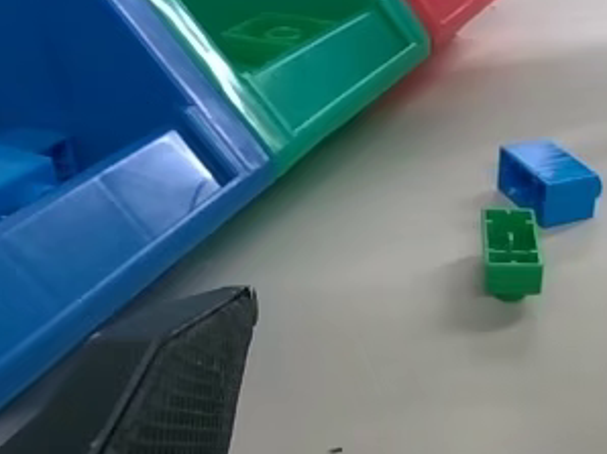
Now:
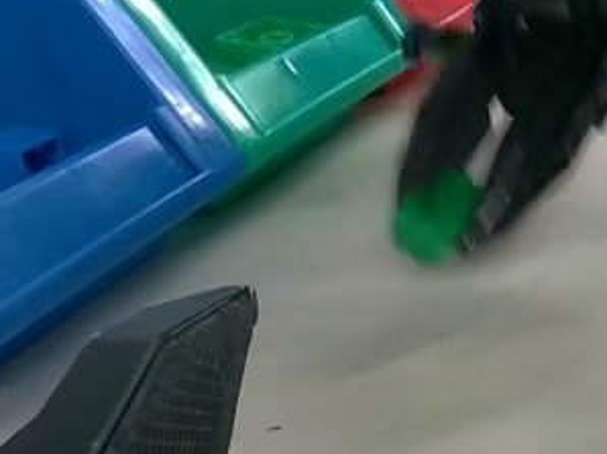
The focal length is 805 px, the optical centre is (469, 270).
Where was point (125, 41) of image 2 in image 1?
[149, 38]
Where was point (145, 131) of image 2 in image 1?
[174, 134]
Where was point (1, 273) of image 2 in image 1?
[41, 292]
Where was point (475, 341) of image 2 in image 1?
[531, 351]
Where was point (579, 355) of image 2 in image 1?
out of view
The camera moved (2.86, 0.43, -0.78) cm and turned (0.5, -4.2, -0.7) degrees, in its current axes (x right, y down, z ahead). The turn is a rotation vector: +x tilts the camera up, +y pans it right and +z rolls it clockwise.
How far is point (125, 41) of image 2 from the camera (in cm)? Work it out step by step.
In image 1: (149, 38)
Lens distortion: small
Corrected for the turn = (149, 38) rotated by (-0.5, 4.2, 0.7) degrees = (219, 48)
Parallax in x = 219 − 125 = 94 px
Pixels from centre = 219 − 469 = -250 px
Depth = (focal length × move right − pixels from centre × move ahead) / parallax = (805 × 2.86 − (-250) × (-0.78)) / 94 = (2302.3 − 195) / 94 = 2107.3 / 94 = 22.4 cm
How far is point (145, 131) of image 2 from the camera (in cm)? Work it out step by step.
In image 1: (174, 134)
Lens distortion: small
Corrected for the turn = (174, 134) rotated by (-0.5, 4.2, 0.7) degrees = (241, 141)
Parallax in x = 241 − 145 = 96 px
Pixels from centre = 241 − 469 = -228 px
Depth = (focal length × move right − pixels from centre × move ahead) / parallax = (805 × 2.86 − (-228) × (-0.78)) / 96 = (2302.3 − 177.84) / 96 = 2124.46 / 96 = 22.1 cm
